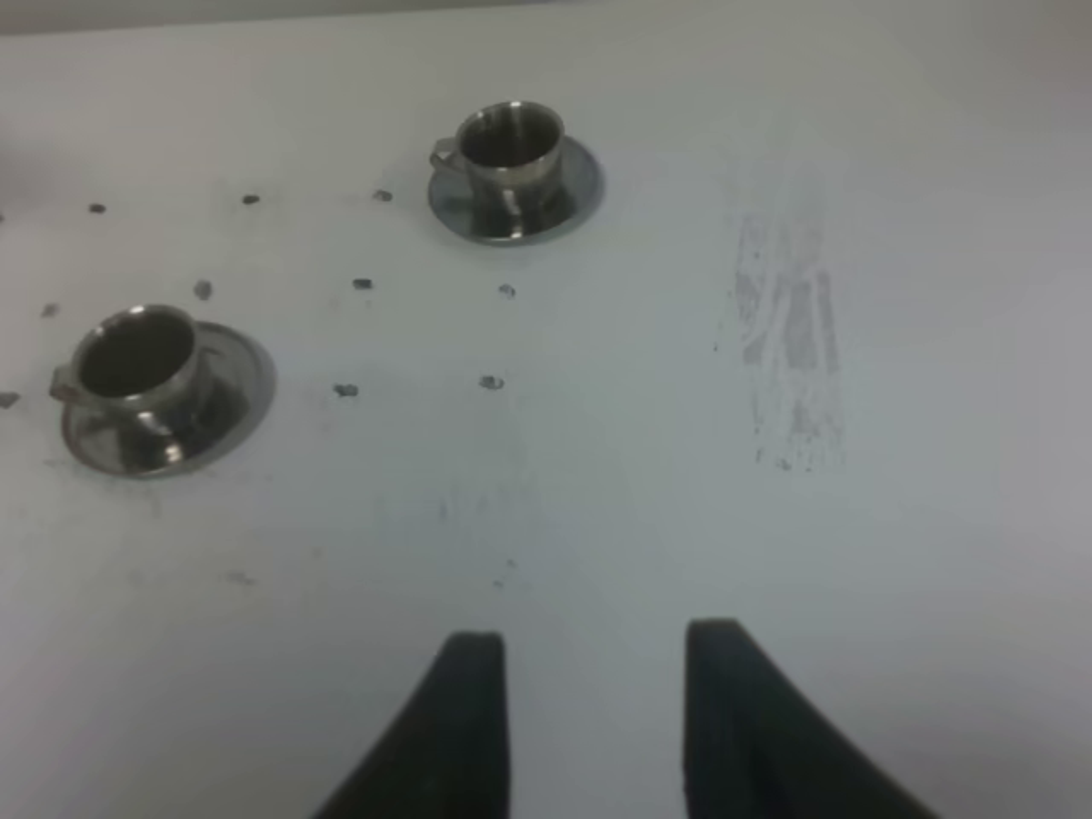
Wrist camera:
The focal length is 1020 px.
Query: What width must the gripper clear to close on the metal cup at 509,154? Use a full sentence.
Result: Width-wise, the metal cup at 509,154 comes in at 62mm.
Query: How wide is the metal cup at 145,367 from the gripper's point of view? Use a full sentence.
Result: The width of the metal cup at 145,367 is 61mm.
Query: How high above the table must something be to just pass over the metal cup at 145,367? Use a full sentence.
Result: Measured up from the table, the highest point of the metal cup at 145,367 is at 40mm.
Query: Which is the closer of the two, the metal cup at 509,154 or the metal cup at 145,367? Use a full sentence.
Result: Of the metal cup at 145,367 and the metal cup at 509,154, the one nearer the lens is the metal cup at 145,367.
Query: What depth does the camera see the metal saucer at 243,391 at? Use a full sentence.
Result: The camera sees the metal saucer at 243,391 at a depth of 493mm.
